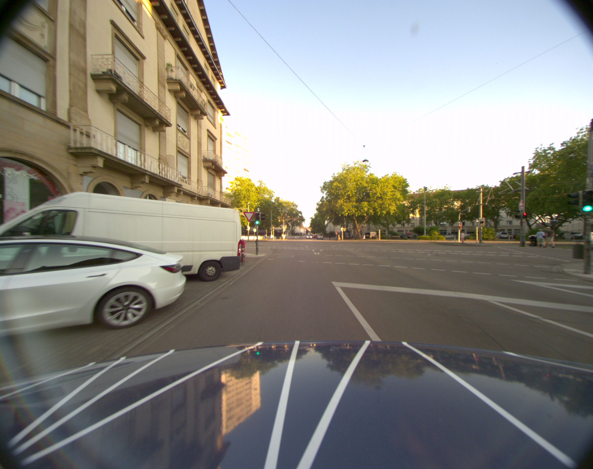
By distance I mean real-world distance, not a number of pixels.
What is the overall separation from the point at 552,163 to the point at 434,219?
30032 millimetres

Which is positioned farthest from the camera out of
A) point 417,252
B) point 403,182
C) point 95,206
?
point 403,182

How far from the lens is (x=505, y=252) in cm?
1686

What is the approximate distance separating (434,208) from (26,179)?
77433 mm

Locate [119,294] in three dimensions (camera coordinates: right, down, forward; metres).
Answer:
(-2.76, 0.89, 3.23)

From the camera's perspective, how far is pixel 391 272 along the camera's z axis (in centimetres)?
871

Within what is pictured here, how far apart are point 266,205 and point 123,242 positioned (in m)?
62.6

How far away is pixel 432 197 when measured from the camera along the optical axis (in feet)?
235

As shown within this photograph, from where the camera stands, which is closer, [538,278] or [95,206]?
[95,206]

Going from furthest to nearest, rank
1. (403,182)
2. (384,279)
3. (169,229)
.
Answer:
(403,182), (384,279), (169,229)

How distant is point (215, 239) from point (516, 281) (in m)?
10.5

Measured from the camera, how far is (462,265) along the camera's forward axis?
1095 cm

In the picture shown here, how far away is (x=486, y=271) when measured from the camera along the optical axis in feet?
30.3

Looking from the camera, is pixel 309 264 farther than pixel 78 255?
Yes

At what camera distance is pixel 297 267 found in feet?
33.7

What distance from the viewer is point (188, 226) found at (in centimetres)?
607

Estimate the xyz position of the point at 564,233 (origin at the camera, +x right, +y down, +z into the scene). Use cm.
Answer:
(6297, -66, 4907)

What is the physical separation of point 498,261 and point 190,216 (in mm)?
16527

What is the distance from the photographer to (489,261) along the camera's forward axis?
12192mm

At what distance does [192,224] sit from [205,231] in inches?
16.8

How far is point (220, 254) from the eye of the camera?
262 inches

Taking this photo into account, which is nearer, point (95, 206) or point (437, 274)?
point (95, 206)

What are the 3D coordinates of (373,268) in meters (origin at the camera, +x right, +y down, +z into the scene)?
(3.51, 1.48, 9.71)
